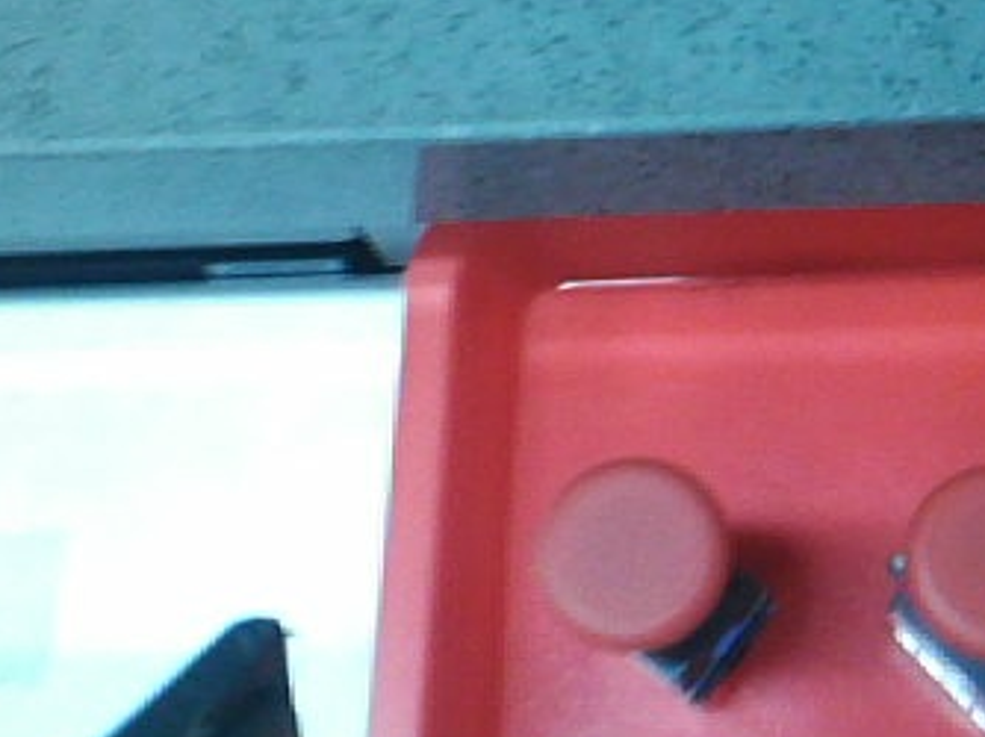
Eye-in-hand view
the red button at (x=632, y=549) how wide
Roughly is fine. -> 36mm.
